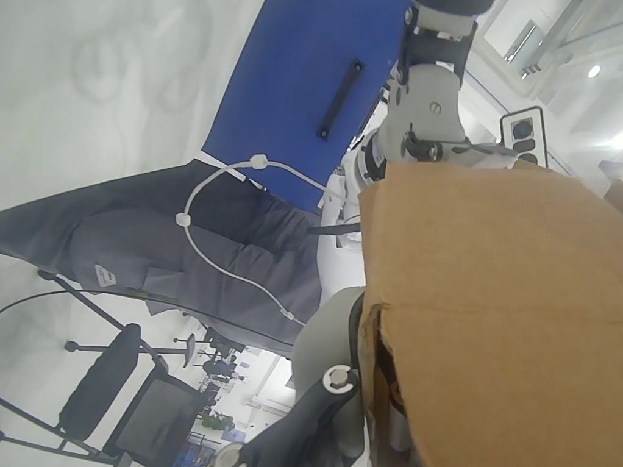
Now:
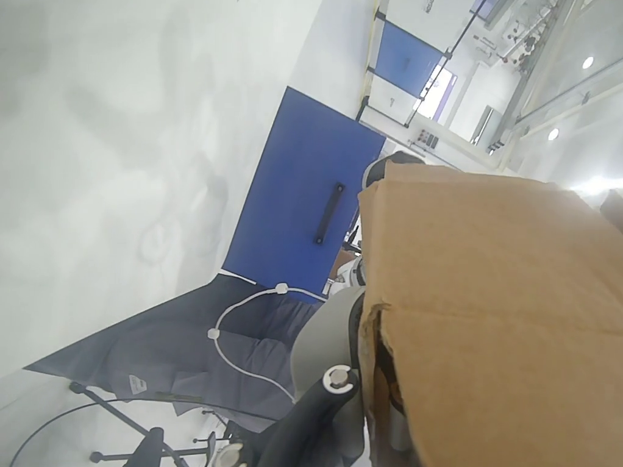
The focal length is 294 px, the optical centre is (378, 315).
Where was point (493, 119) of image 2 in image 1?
[534, 38]
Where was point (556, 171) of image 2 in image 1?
[588, 113]
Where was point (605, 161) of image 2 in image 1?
out of view
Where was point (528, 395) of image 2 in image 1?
moved
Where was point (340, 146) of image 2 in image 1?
[365, 11]
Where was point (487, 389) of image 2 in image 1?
moved
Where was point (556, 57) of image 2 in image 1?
out of view
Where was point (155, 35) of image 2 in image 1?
out of view
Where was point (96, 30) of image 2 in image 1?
out of view
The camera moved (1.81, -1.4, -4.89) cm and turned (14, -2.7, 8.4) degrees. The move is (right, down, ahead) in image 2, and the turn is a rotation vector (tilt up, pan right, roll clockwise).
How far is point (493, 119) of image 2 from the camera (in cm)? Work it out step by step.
Match in image 1: (534, 38)
Lens distortion: too large to triangulate
Depth by eye ≈ 634.3 cm
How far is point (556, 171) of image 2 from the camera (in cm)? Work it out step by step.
Match in image 1: (588, 113)
Lens distortion: too large to triangulate
Depth by eye ≈ 559.2 cm
